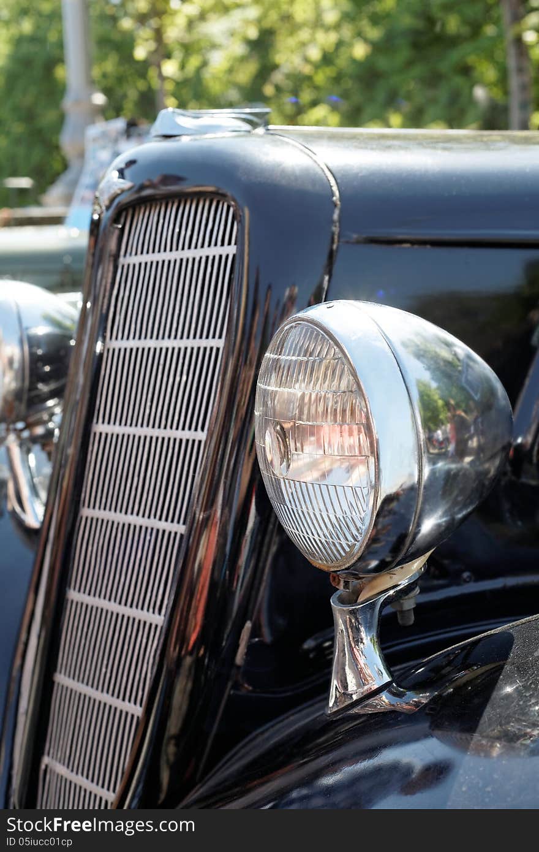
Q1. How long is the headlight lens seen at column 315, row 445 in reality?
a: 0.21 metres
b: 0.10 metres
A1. a

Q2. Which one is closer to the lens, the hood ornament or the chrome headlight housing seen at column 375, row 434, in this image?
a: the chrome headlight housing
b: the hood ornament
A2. a

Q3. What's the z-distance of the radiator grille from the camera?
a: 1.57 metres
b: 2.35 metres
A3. a

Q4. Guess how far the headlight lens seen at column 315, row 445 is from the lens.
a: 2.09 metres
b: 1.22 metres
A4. b

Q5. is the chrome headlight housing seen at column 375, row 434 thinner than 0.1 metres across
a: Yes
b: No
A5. b

